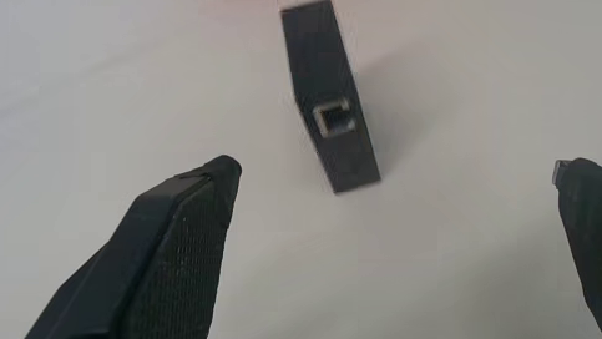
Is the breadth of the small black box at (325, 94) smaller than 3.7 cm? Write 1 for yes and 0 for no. 1
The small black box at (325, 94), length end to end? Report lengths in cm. Approx. 6.3 cm.
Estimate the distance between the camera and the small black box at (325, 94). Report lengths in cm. Approx. 13.7 cm.
